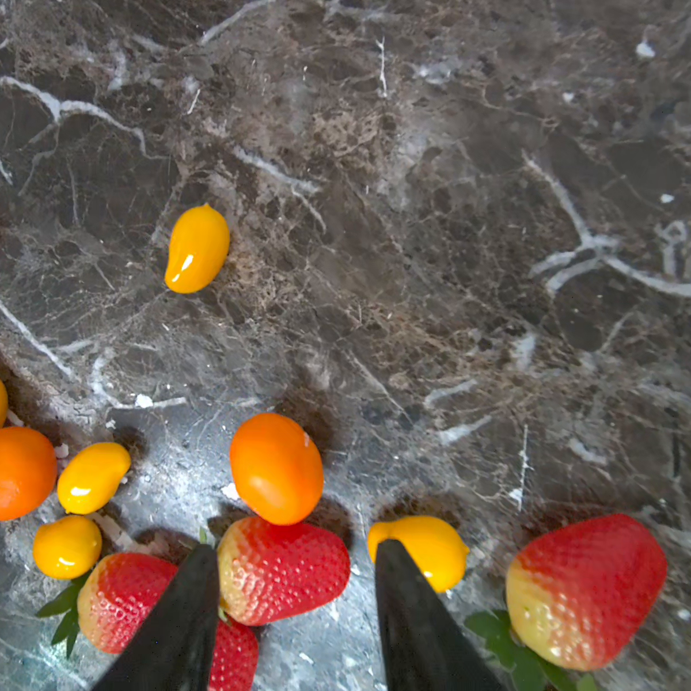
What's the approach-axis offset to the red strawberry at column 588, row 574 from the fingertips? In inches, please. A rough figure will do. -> Around 1 inch forward.
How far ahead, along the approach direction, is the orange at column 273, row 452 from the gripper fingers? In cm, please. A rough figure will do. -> I'd say 6 centimeters.
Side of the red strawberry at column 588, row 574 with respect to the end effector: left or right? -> The answer is right.
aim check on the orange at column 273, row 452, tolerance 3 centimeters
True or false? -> true
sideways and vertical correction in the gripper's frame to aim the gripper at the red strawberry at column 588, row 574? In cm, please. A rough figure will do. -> It's 10 centimeters right and 4 centimeters down.
